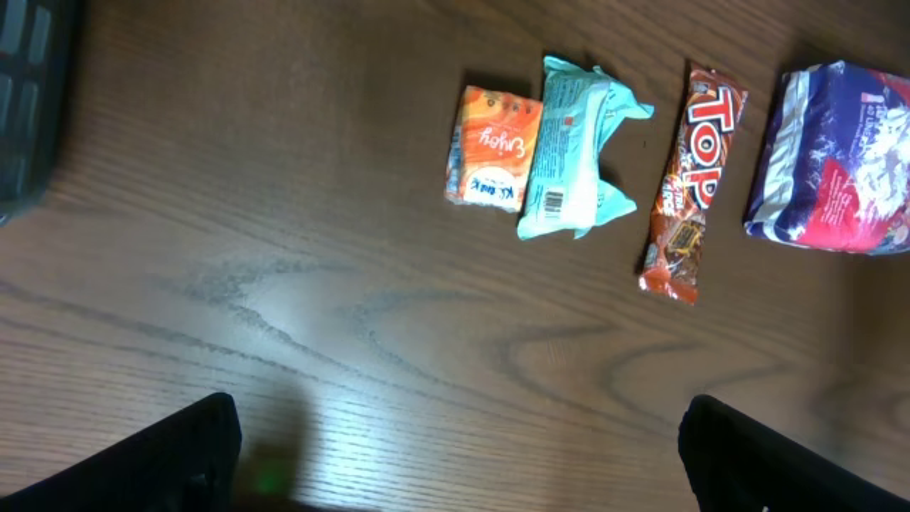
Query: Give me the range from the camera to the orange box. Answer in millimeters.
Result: 297 mm.
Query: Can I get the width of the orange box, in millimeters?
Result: 54 mm.
